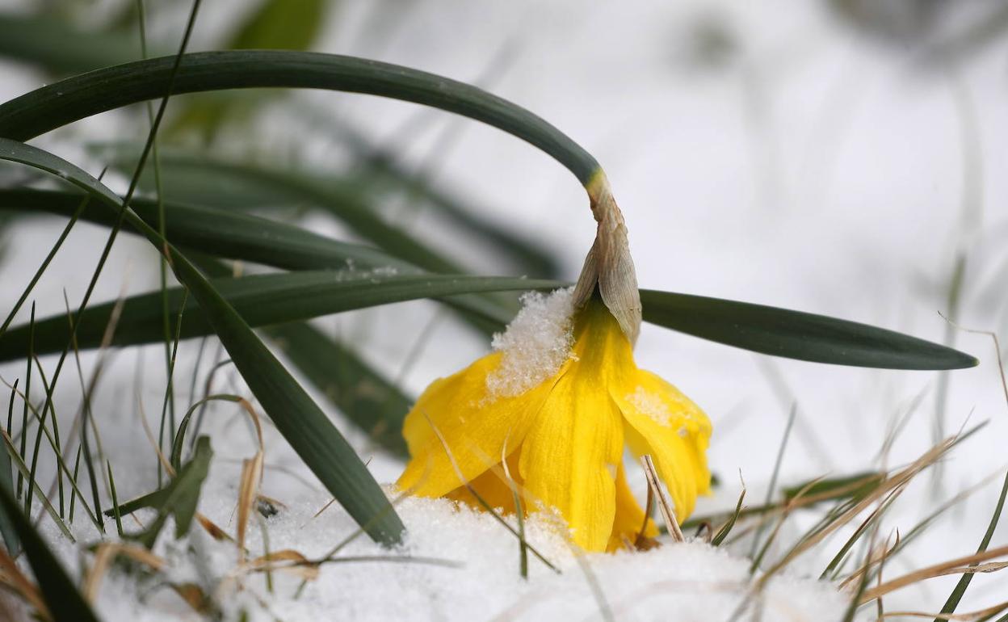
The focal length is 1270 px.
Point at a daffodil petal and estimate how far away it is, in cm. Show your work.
Position in the image: (577, 458)
Edge pixels: (573, 367), (581, 547)
Span in the image = sqrt((581 - 573)**2 + (547 - 367)**2) = 180 px
Real span ~ 3.0 cm
Depth = focal length * real span / span in the image = 1270 * 3.0 / 180 = 21.2 cm
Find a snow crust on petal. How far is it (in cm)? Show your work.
Position in the image: (533, 342)
Edge pixels: (499, 397), (569, 287)
Span in the image = sqrt((569 - 499)**2 + (397 - 287)**2) = 130 px
Real span ~ 2.3 cm
Depth = focal length * real span / span in the image = 1270 * 2.3 / 130 = 22.5 cm
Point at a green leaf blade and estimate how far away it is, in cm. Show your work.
Position in the image: (797, 334)
Edge pixels: (643, 304), (972, 365)
Span in the image = sqrt((972 - 643)**2 + (365 - 304)**2) = 335 px
Real span ~ 5.9 cm
Depth = focal length * real span / span in the image = 1270 * 5.9 / 335 = 22.4 cm
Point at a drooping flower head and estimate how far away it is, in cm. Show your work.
Position in the image: (564, 409)
Edge pixels: (474, 503), (637, 295)
Span in the image = sqrt((637 - 474)**2 + (503 - 295)**2) = 264 px
Real span ~ 4.6 cm
Depth = focal length * real span / span in the image = 1270 * 4.6 / 264 = 22.1 cm
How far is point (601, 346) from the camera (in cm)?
22.3
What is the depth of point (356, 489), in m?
0.201
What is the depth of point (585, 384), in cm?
22.0
